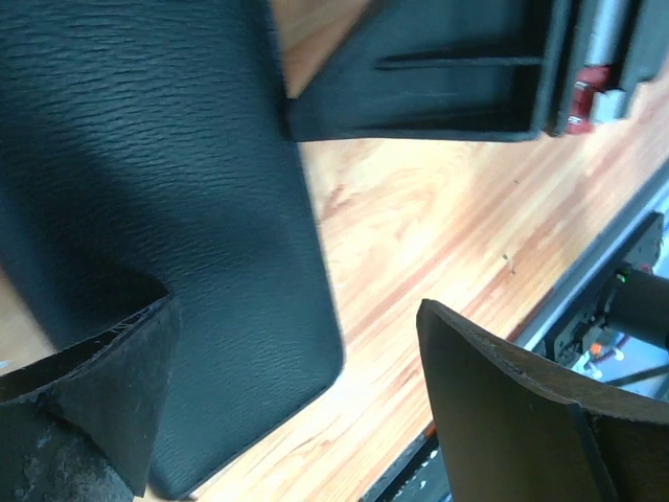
Query: Along the viewing direction, how far away is the surface at (256, 120)? Round it.
Result: 6 in.
Query: Which of these two is further from the camera: the surface at (430, 479), the surface at (161, 263)?
Result: The surface at (430, 479) is the more distant one.
Query: Give me the direct distance from the surface at (161, 263) to the surface at (282, 261). Round it.
Result: Estimated: 2 in.
